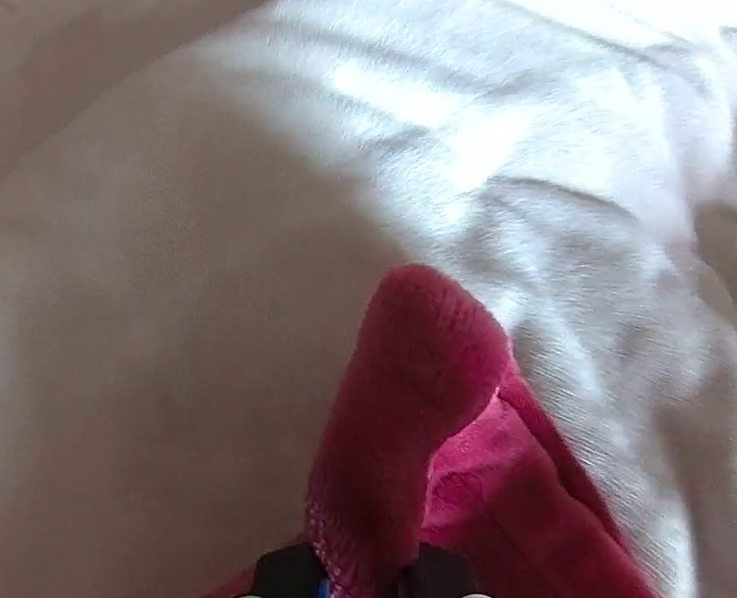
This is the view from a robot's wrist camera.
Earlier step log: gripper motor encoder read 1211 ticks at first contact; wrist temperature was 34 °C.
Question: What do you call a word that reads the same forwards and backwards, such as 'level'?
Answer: Such a word is called a palindrome.

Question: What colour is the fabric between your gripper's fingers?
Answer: Deep pink.

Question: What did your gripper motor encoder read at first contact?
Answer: It read 1211 ticks at first contact.

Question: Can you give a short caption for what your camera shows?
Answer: A gripper pinches a piece of soft fabric over a larger spread of cloth.

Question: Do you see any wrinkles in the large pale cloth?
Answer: Yes, there are some.

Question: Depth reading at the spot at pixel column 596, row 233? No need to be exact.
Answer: 19 centimetres

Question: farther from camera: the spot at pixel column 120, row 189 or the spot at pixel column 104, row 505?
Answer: the spot at pixel column 120, row 189

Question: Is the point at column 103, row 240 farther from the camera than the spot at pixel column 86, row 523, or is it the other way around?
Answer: the point at column 103, row 240

